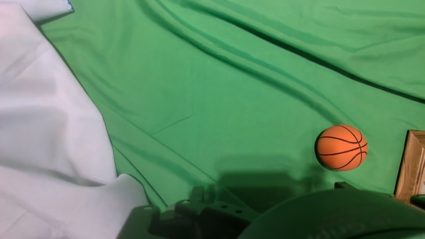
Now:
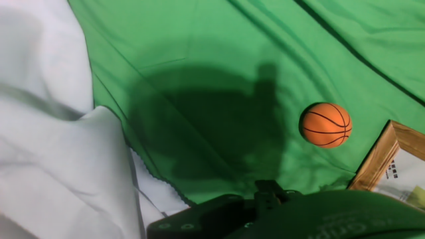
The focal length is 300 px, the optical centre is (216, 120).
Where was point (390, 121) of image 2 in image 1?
[409, 130]
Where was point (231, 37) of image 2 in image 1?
[227, 88]
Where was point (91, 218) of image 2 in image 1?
out of view
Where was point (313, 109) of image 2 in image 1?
[323, 134]
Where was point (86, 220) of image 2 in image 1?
out of view
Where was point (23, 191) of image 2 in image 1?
out of view
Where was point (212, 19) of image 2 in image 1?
[208, 77]
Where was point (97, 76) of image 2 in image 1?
[117, 149]
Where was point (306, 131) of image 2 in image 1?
[322, 156]
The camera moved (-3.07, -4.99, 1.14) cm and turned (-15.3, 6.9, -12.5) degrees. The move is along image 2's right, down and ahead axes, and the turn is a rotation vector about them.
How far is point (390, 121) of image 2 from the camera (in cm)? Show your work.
In image 1: (409, 130)
Lens distortion: small
With the camera's turn undone = (409, 130) rotated by (15.3, -6.9, 12.5) degrees = (365, 87)
Shift in y = 87 - 121 = -34 px
Pixels from centre = 87 - 120 = -33 px
Depth = (focal length * move down - pixels from centre * move ahead) / shift = (300 * (-4.99) - (-33) * 1.14) / (-34) = (-1497 - (-37.62)) / (-34) = -1459.38 / (-34) = 42.9 cm
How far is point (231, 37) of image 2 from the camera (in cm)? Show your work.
In image 1: (227, 88)
Lens distortion: small
With the camera's turn undone = (227, 88) rotated by (15.3, -6.9, 12.5) degrees = (207, 2)
Shift in y = 2 - 37 = -35 px
Pixels from centre = 2 - 120 = -118 px
Depth = (focal length * move down - pixels from centre * move ahead) / shift = (300 * (-4.99) - (-118) * 1.14) / (-35) = (-1497 - (-134.52)) / (-35) = -1362.48 / (-35) = 38.9 cm
